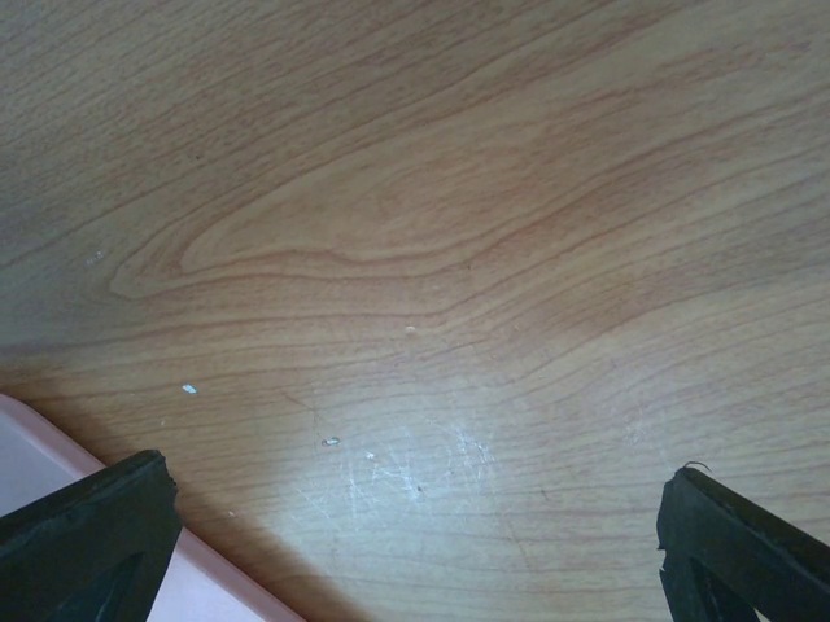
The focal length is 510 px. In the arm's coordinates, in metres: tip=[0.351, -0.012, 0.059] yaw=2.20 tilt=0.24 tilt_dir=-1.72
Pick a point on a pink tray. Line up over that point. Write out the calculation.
Pink tray: pixel (205, 588)
Spot straight below the gripper: (452, 383)
Offset right in the picture ≈ -0.085 m
Offset up in the picture ≈ -0.086 m
Picture right, in the arm's axes = (cos(yaw), sin(yaw)) = (cos(2.20), sin(2.20)) = (-0.589, 0.808)
Picture up, in the arm's axes = (-sin(yaw), cos(yaw)) = (-0.808, -0.589)
Move = offset right * picture right + offset up * picture up = -0.085 * (-0.589, 0.808) + (-0.086) * (-0.808, -0.589) = (0.120, -0.018) m
Target = tip + move = (0.351, -0.012) + (0.120, -0.018) = (0.471, -0.030) m
Length of the move = sqrt(0.120^2 + (-0.018)^2) = 0.121 m
Lined up before moving (within 0.02 m)? 0.121 >= 0.02, so no
